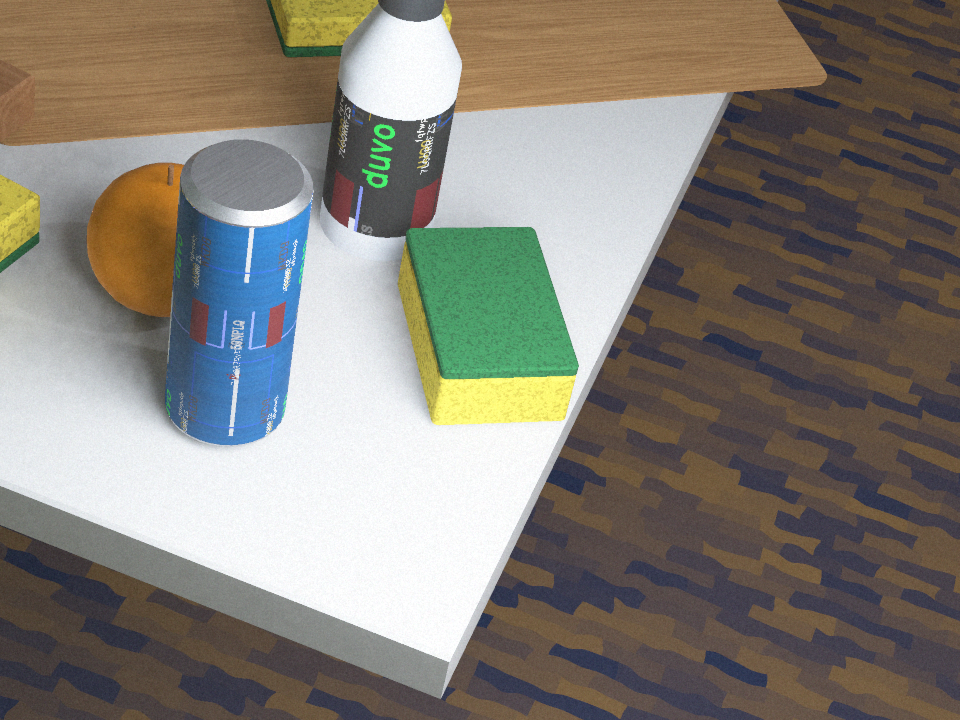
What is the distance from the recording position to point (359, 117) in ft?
3.092

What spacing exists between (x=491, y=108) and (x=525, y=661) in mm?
701

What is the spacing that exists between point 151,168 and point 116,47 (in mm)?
188

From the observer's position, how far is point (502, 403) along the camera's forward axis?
0.917m

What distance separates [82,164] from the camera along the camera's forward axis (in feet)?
3.324

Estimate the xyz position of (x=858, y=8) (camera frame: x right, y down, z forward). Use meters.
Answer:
(0.458, -0.425, 2.481)

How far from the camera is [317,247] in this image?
3.267 ft

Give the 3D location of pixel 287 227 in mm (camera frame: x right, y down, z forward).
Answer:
(-76, -52, 810)

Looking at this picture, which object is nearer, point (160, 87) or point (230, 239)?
point (230, 239)

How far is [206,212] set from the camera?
80.2 centimetres

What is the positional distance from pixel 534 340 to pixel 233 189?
0.571 feet

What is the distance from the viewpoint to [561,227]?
3.398 ft

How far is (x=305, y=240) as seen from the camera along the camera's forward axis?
83.3cm

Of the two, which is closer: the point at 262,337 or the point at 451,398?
the point at 262,337

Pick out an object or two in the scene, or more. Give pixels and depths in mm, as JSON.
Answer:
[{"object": "can", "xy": [236, 290], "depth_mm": 824}]

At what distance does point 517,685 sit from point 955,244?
2.614 feet

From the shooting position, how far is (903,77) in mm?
2388
